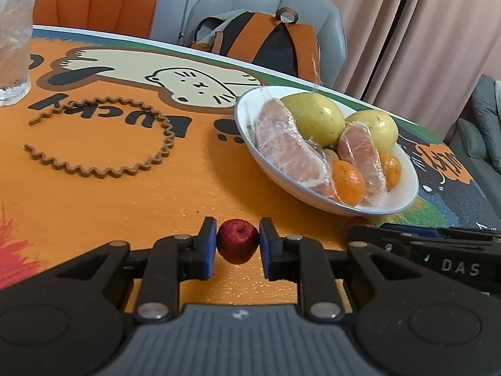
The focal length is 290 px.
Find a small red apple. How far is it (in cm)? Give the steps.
Pixel: (237, 240)
Edge pixels: (238, 218), (238, 265)
Span in pixels = 265 - 218 = 47 px
Actual span ≈ 2.2 cm
Depth = focal length × actual span / span in pixels = 290 × 2.2 / 47 = 13.6 cm
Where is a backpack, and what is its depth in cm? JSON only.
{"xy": [266, 41], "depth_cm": 73.3}
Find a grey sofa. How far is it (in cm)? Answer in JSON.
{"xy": [479, 144], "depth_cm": 151.5}
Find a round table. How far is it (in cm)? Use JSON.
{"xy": [92, 203], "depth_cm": 19.3}
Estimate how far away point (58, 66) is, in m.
0.340
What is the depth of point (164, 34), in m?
1.025
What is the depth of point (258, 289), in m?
0.177
